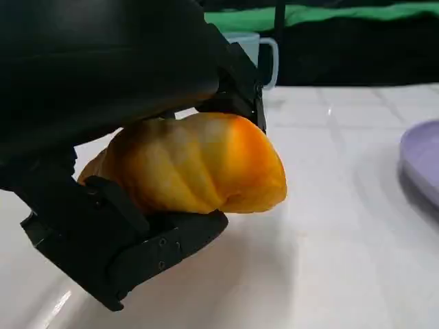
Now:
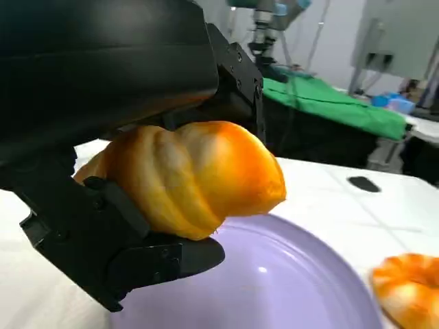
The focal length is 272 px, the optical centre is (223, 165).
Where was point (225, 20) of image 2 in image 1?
out of view
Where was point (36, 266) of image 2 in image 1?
[315, 181]
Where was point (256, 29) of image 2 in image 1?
out of view
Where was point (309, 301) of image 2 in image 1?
out of view
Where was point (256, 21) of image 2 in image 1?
out of view
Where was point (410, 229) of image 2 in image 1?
out of view
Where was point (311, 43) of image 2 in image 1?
out of view
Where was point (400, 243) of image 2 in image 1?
out of view
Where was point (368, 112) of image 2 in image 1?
out of view
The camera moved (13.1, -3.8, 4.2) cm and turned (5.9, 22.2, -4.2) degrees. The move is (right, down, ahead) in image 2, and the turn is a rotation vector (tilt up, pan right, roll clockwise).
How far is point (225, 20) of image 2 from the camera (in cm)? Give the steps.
Match in image 1: out of view, so can't triangulate
Depth ≈ 174.1 cm
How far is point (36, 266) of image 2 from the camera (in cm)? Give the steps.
Match in image 1: (315, 181)
Lens distortion: small
With the camera's turn undone = (315, 181) rotated by (-5.9, -22.2, 4.2) degrees = (204, 211)
Parallax in x = 204 - 36 = 168 px
Pixels from centre = 204 - 223 = -19 px
Depth = (focal length × move right - pixels from centre × move ahead) / parallax = (272 × 13.1 - (-19) × 4.2) / 168 = (3563.2 - (-79.8)) / 168 = 3643 / 168 = 21.7 cm
